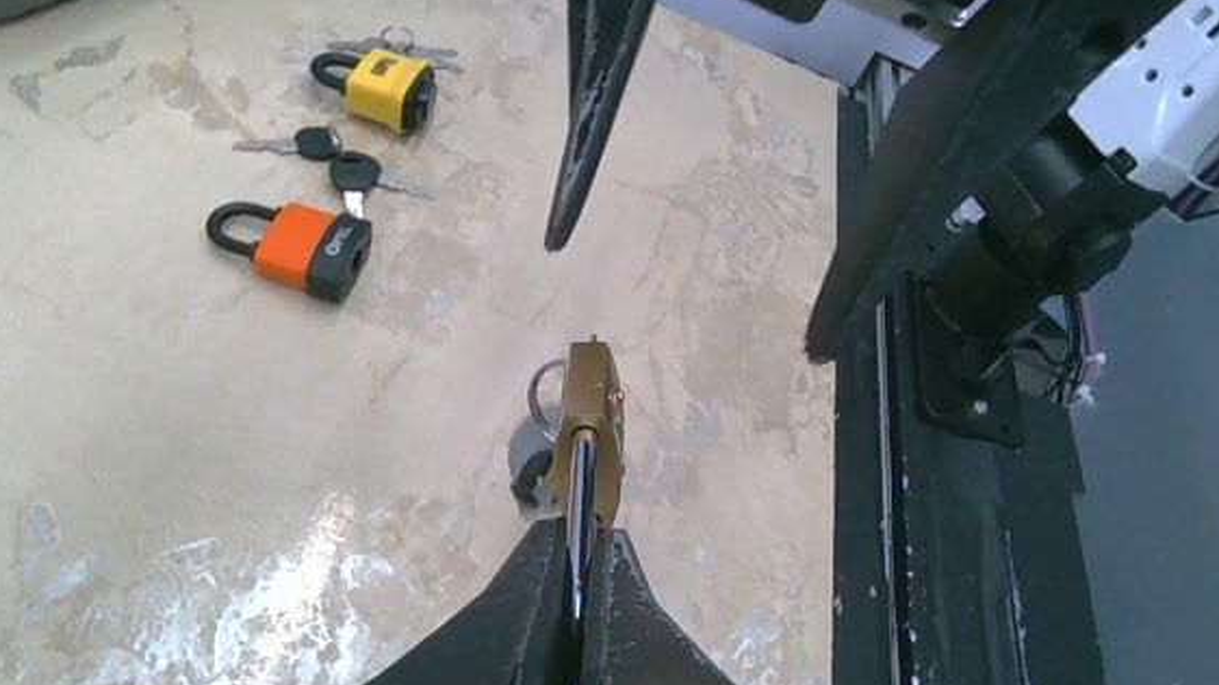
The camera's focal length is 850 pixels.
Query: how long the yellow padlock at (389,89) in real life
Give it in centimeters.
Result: About 6.9 centimeters.
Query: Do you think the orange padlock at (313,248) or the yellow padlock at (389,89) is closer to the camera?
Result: The orange padlock.
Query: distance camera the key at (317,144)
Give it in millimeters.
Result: About 450 millimeters.
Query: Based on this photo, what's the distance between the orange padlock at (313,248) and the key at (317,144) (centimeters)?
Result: About 9.1 centimeters.
